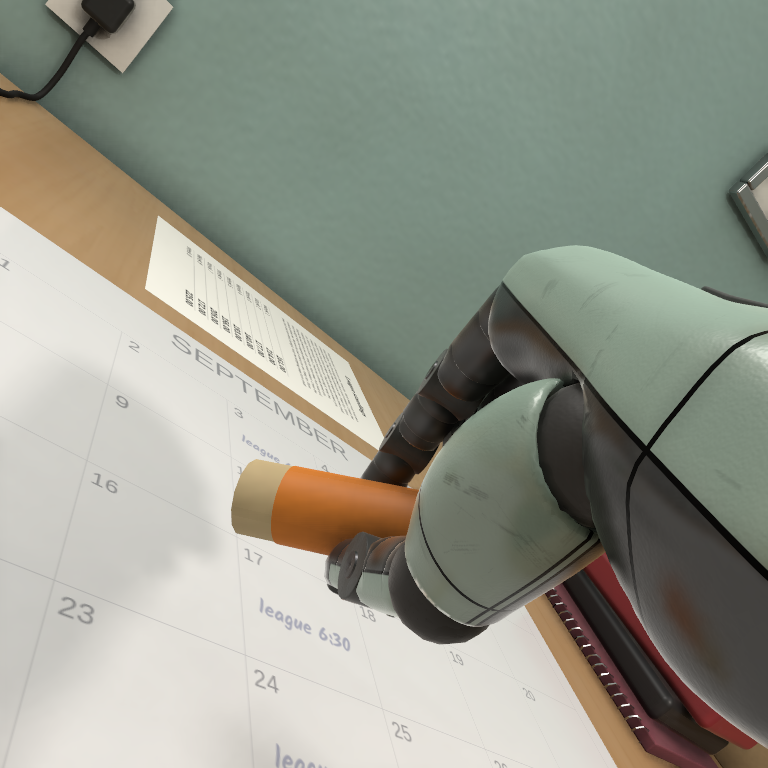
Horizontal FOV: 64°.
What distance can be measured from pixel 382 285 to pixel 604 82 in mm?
376

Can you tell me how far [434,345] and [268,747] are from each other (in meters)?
0.710

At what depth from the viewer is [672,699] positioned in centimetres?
52.9

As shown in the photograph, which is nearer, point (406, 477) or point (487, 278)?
point (406, 477)

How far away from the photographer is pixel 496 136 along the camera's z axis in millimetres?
765

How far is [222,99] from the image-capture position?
67.3cm

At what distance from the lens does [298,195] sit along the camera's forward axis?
2.429 feet

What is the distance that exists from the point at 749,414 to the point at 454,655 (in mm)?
339

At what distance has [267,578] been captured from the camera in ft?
0.917

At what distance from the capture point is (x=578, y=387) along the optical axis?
9.1 centimetres

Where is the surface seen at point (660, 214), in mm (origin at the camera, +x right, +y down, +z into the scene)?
(396, -243, 874)

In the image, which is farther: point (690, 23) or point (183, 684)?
point (690, 23)

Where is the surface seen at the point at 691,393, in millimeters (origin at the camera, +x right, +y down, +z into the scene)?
(34, 1, 68)

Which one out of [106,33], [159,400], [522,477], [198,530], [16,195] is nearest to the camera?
[522,477]

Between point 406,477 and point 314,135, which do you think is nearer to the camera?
point 406,477

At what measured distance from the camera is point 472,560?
98 millimetres

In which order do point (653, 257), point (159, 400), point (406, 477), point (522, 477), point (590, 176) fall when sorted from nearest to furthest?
point (522, 477) < point (406, 477) < point (159, 400) < point (590, 176) < point (653, 257)

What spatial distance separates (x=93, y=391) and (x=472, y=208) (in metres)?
0.618

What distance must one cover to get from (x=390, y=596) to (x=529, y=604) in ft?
1.624

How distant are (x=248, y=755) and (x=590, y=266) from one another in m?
0.185

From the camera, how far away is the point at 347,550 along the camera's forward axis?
158 mm

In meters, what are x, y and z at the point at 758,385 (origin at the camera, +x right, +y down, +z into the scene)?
(0.039, 0.000, 0.063)

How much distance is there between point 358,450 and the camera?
0.537m
